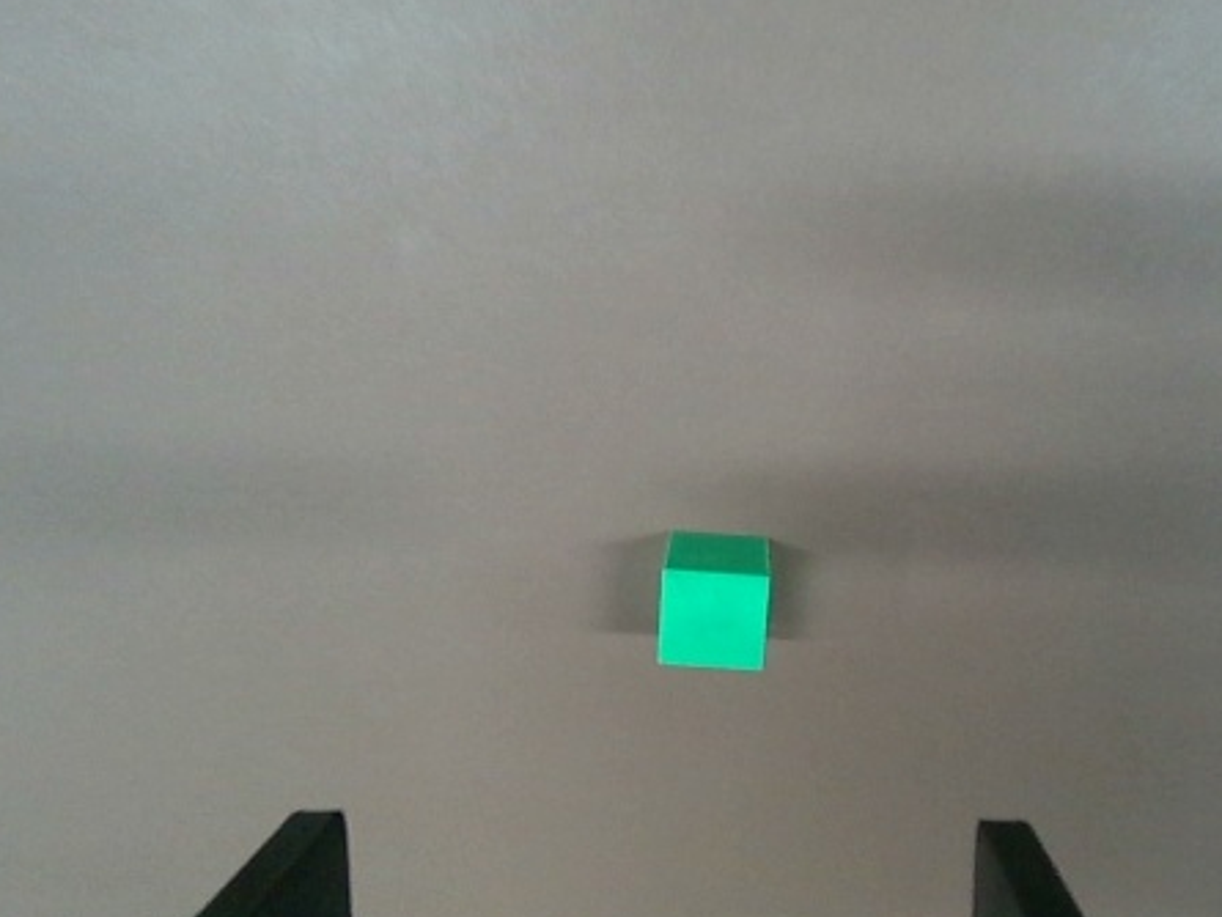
I want to know how far the small bright green cube at (712, 575) is from the camera. Round it. Reply in plain English. Answer: The small bright green cube at (712, 575) sits about 33 cm away.
Could you tell me the width of the small bright green cube at (712, 575)? Round it. Reply in plain English. Answer: Around 3 cm, I'd say.
